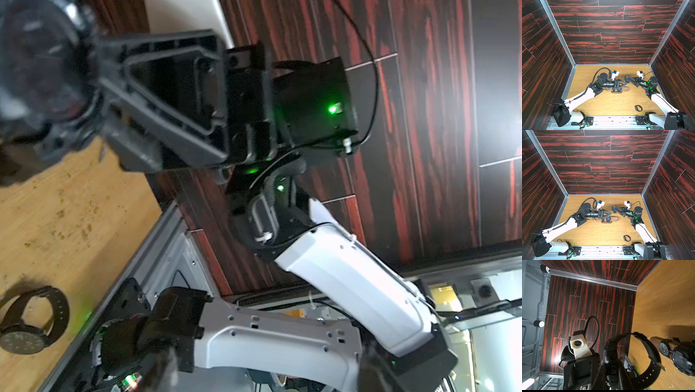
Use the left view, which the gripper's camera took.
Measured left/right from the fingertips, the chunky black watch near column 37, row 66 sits 60 millimetres left.
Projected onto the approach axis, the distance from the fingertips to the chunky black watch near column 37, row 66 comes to 31 millimetres.
